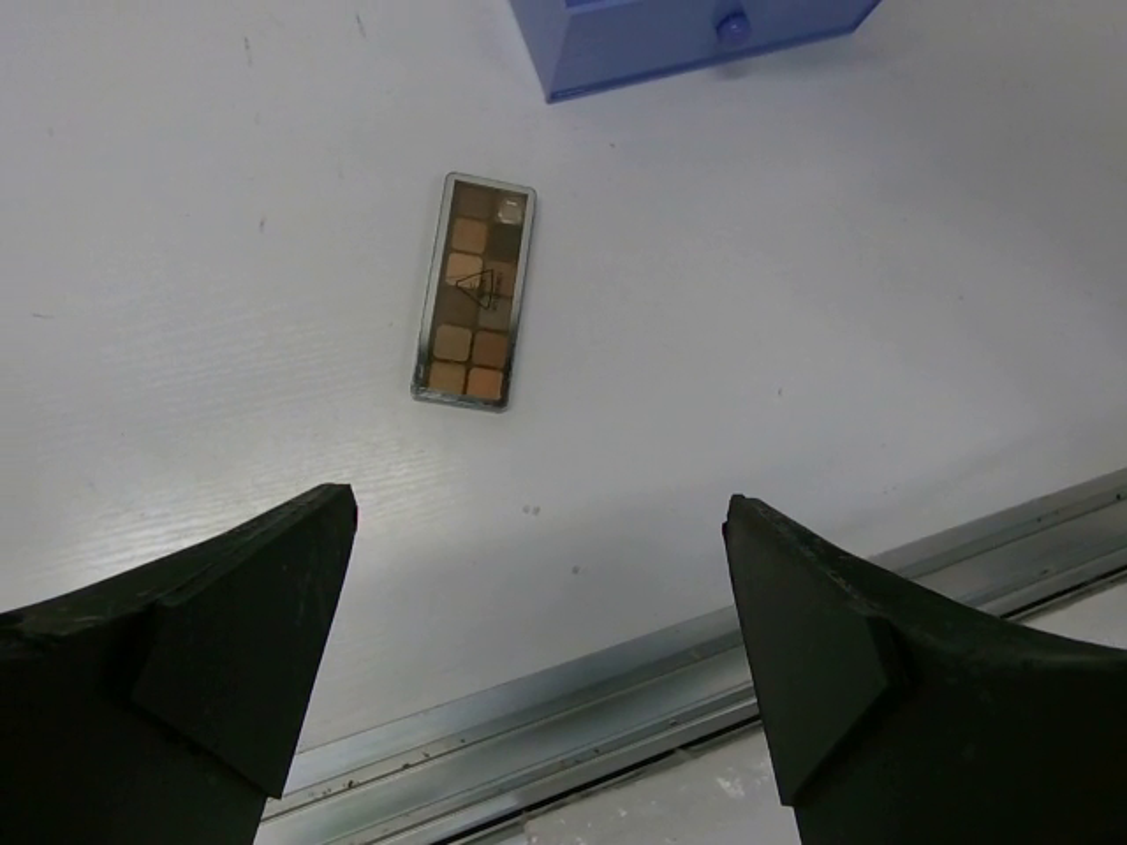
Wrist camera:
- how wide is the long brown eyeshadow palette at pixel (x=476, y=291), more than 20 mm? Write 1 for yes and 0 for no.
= 1
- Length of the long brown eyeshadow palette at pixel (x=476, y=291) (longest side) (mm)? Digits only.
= 131
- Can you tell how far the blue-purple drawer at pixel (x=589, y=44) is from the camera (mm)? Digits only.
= 370
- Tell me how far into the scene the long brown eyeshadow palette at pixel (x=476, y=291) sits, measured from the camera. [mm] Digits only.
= 381
